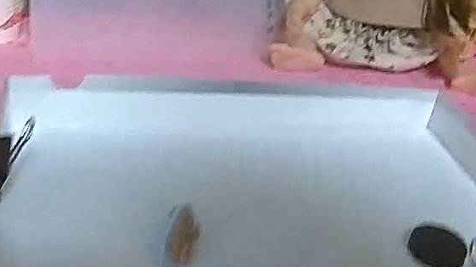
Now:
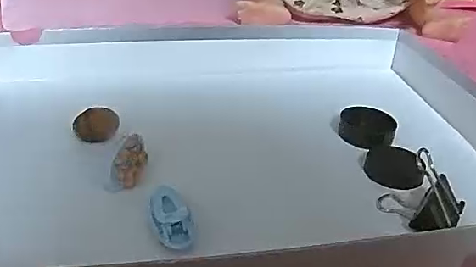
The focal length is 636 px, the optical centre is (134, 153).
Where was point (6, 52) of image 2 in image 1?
[49, 101]
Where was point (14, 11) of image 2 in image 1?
[45, 41]
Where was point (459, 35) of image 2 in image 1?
out of view
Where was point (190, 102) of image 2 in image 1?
[235, 164]
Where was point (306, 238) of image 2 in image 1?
out of view
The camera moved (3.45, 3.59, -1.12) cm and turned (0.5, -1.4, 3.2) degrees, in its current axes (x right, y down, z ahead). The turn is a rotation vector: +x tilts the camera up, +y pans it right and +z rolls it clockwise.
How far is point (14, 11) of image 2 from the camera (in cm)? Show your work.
In image 1: (45, 41)
Lens distortion: small
Without the rotation = (45, 41) rotated by (-0.5, 1.4, -3.2) degrees = (55, 52)
Shift in x = 55 - 14 = 41 px
Pixels from centre = 55 - 134 = -79 px
Depth = (focal length * move right - pixels from centre * move ahead) / shift = (636 * 3.45 - (-79) * (-1.12)) / 41 = (2194.2 - 88.48) / 41 = 2105.72 / 41 = 51.4 cm
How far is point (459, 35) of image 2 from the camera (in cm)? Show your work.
In image 1: out of view, so can't triangulate
Depth ≈ 51.7 cm
